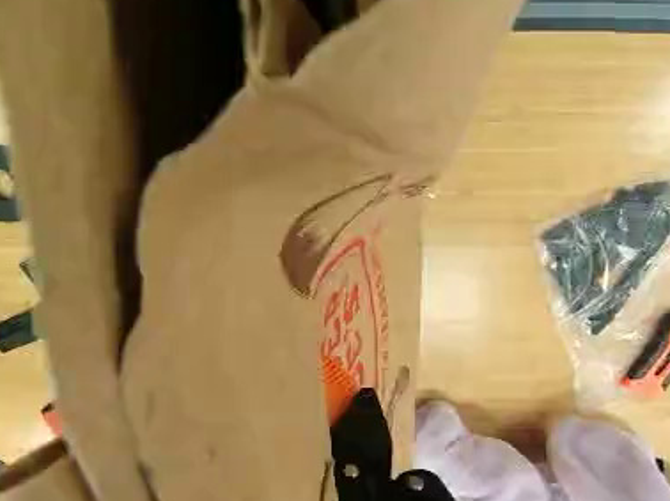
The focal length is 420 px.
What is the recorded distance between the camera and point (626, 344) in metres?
0.47

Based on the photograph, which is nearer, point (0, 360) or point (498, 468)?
point (498, 468)

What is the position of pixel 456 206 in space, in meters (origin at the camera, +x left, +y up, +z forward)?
(-0.120, 0.043, 0.441)

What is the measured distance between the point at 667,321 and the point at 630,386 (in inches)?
3.22

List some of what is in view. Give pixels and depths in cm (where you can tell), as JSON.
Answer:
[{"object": "orange cutter", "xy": [665, 351], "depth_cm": 46.0}, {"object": "clear pouch", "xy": [637, 277]}]

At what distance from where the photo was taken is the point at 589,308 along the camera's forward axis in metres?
0.46

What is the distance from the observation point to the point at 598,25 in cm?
46.6

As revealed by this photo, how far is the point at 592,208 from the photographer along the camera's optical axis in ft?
1.46

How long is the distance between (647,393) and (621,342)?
0.07 m

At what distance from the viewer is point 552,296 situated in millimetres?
461

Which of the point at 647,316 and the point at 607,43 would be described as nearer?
the point at 607,43

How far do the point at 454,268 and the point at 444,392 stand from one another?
146mm

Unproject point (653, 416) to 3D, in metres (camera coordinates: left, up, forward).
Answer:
(-0.373, -0.196, 0.491)

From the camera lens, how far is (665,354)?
0.46m

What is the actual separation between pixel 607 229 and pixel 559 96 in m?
0.14

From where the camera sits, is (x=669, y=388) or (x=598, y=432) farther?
(x=669, y=388)

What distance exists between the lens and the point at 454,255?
450 mm

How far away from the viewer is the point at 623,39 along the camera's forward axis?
1.381 feet
